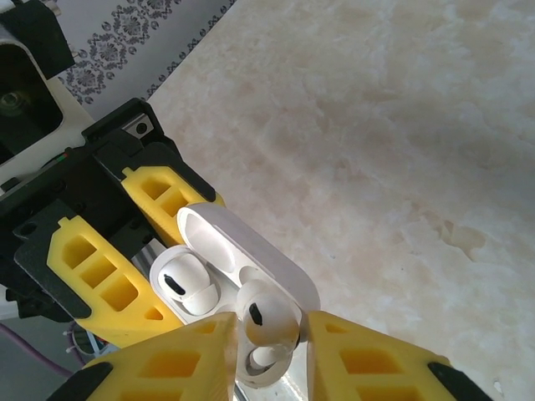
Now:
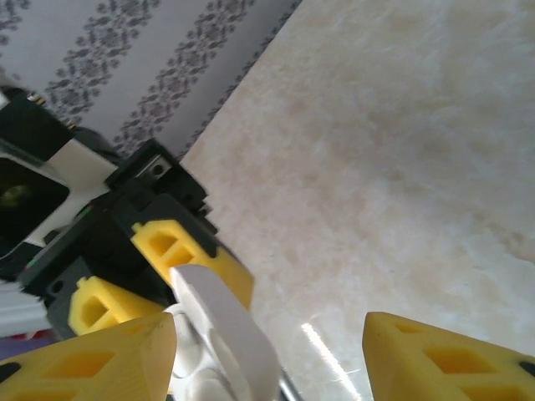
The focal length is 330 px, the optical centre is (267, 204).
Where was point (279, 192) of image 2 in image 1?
[222, 176]
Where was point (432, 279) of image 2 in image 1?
[372, 264]
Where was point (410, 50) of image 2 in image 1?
[358, 43]
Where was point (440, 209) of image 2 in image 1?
[381, 197]
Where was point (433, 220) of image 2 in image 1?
[374, 208]
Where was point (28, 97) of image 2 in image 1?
moved
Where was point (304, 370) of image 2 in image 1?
hidden
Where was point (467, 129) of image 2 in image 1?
[408, 123]
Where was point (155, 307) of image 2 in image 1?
moved
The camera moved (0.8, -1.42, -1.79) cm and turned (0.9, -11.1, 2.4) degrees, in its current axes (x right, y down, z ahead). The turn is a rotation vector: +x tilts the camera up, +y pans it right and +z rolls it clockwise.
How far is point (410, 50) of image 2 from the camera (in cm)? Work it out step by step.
Match in image 1: (358, 43)
Lens distortion: small
Without the rotation = (358, 43) rotated by (-0.9, 11.1, -2.4) degrees = (423, 32)
Parallax in y = 32 − 50 = -18 px
Pixels from centre = 32 − 204 = -172 px
Depth = (focal length × move down − pixels from centre × move ahead) ÷ parallax = (330 × (-1.42) − (-172) × (-1.79)) ÷ (-18) = (-468.6 − 307.88) ÷ (-18) = -776.48 ÷ (-18) = 43.1 cm
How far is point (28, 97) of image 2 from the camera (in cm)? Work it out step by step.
Match in image 1: it moved, so can't triangulate
Depth ≈ 11.2 cm
